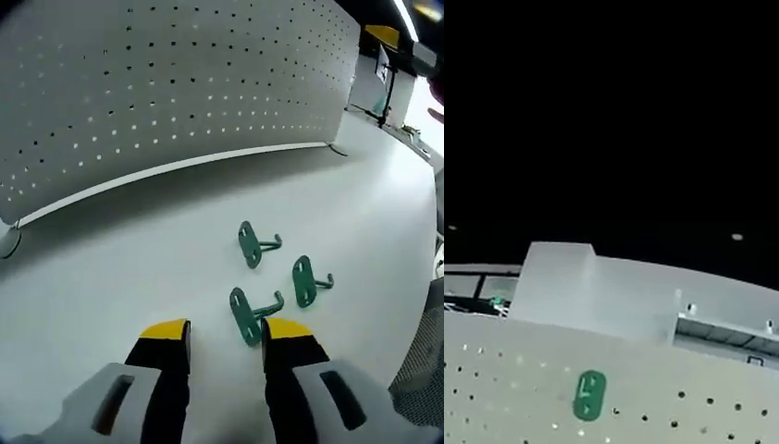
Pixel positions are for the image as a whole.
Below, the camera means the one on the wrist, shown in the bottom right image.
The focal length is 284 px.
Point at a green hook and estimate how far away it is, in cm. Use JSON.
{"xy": [590, 395], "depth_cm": 25.0}
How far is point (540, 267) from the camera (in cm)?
294.8
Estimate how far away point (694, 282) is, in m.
2.686
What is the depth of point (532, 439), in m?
0.261
